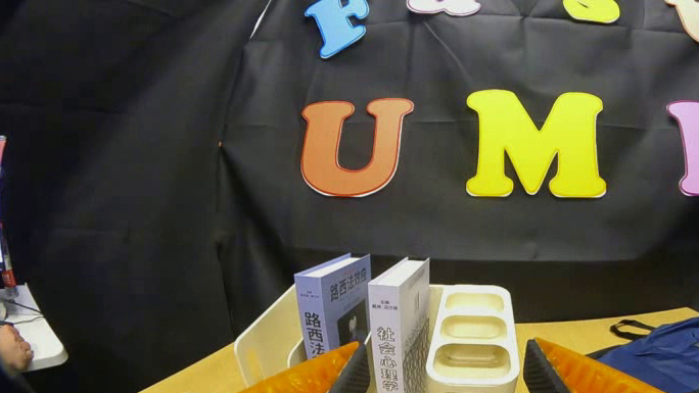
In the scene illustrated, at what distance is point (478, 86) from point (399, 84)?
210mm

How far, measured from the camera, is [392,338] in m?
0.30

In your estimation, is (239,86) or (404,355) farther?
(239,86)

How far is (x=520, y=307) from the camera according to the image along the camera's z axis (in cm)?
65.7

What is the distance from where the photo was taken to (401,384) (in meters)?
0.31

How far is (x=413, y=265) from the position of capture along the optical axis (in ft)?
1.32

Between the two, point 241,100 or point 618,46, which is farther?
point 241,100

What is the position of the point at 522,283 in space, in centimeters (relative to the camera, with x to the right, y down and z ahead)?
(39.2, 23.3, 65.7)

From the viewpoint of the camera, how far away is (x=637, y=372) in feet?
0.86

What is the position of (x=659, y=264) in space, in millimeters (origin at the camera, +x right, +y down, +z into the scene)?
(731, 191, 509)

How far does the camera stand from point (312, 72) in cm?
91.3

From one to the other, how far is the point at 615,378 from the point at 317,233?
0.78 metres

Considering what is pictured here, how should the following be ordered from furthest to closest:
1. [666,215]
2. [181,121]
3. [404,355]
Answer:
1. [181,121]
2. [666,215]
3. [404,355]

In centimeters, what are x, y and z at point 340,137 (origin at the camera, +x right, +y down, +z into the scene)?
(-2.8, -17.3, 84.5)

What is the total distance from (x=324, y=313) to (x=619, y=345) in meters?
0.57

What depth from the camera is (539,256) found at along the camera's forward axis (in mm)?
643

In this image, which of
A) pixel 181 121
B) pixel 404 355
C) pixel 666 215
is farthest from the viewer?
pixel 181 121

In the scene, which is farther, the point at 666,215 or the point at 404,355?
the point at 666,215

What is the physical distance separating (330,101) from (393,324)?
2.380 feet

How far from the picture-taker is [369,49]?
34.12 inches

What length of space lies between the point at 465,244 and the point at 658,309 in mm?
582

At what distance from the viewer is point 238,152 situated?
3.023ft

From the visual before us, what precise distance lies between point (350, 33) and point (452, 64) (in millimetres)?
354
